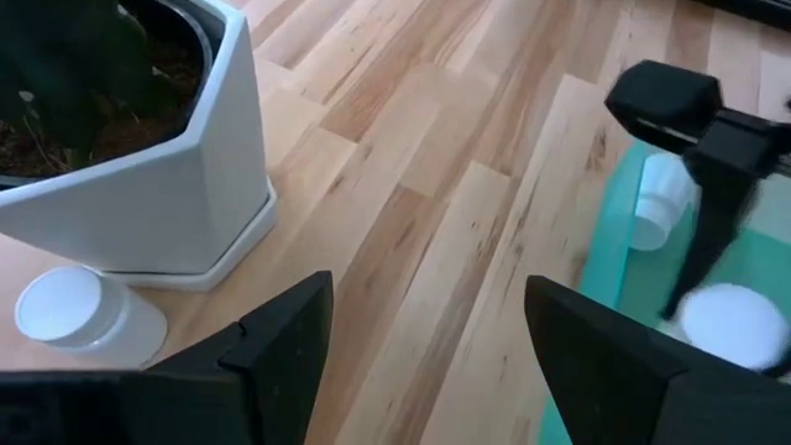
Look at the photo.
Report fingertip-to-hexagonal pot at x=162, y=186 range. 122 millimetres.
